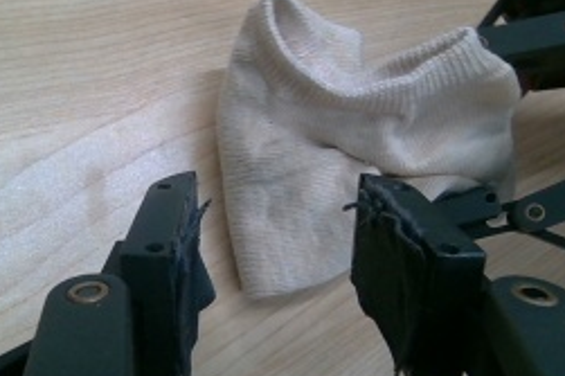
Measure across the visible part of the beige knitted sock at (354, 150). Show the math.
Real span ≈ 8.9 cm
Edge pixels: (218, 138), (509, 165)
Span in pixels = √((509 − 218)² + (165 − 138)²) = 292 px
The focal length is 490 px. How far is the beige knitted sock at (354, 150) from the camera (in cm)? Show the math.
Distance = focal length × real span ÷ span in pixels = 490 × 8.9 ÷ 292 = 14.9 cm
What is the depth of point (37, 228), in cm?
13.2
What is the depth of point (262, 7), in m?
0.129
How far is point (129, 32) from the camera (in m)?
0.158
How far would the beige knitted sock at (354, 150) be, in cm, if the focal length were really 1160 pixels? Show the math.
Distance = focal length × real span ÷ span in pixels = 1160 × 8.9 ÷ 292 = 35.4 cm
